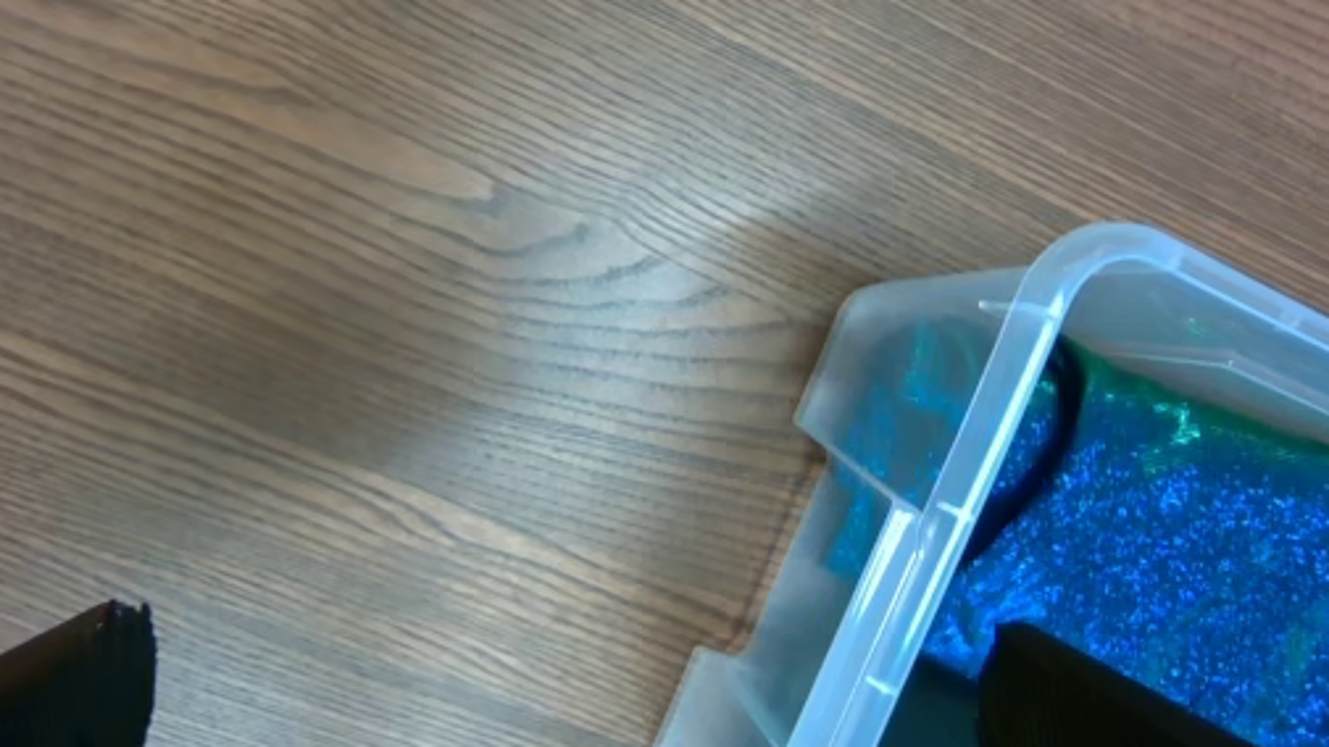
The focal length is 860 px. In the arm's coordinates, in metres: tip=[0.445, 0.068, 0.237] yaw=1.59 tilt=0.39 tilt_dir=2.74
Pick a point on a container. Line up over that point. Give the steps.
Container: at (835, 669)
Going straight down, the gripper lands at: (457, 378)
Error right in the image ≈ 0.098 m
Error up in the image ≈ -0.067 m
Image right, in the arm's axes = (cos(yaw), sin(yaw)) = (cos(1.59), sin(1.59)) = (-0.019, 1.000)
Image up, in the arm's axes = (-sin(yaw), cos(yaw)) = (-1.000, -0.019)
Move = error right × image right + error up × image up = 0.098 × (-0.019, 1.000) + (-0.067) × (-1.000, -0.019) = (0.065, 0.099) m
New position = tip + move = (0.445, 0.068) + (0.065, 0.099) = (0.510, 0.167) m
Distance to move = √(0.065² + 0.099²) = 0.118 m
Lined up before the move (within 0.02 m)? 0.118 ≥ 0.02, so no
